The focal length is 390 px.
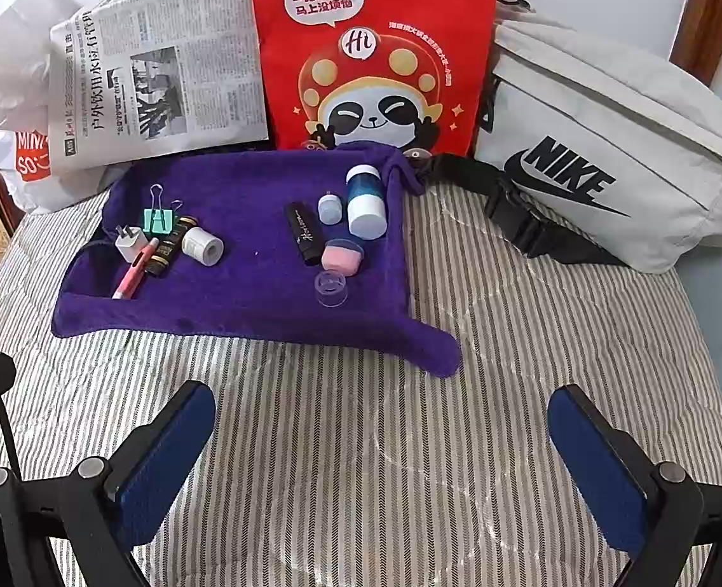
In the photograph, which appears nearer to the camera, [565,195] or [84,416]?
[84,416]

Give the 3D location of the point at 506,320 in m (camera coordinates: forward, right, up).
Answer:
(0.322, 0.126, -0.025)

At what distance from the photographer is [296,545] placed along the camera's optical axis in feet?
0.744

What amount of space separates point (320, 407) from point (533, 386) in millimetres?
169

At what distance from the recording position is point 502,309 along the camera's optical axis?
329mm

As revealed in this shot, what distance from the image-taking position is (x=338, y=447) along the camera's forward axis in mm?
270

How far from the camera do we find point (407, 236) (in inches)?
15.02

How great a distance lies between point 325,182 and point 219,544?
1.184 ft

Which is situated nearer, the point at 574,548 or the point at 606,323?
the point at 574,548

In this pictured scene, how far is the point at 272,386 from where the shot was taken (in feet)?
0.978

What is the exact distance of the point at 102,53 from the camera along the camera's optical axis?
1.009 ft

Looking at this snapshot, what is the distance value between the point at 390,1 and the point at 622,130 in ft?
0.794

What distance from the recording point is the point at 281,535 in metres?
0.232

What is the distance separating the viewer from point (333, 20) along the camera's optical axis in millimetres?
303

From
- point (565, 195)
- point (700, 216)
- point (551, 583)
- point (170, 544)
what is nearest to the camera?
point (551, 583)

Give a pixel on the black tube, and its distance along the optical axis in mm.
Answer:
(302,233), 365 mm

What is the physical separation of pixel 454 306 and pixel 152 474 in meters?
0.294

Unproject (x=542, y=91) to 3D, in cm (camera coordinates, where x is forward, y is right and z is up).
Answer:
(30.8, 17.2, 19.2)
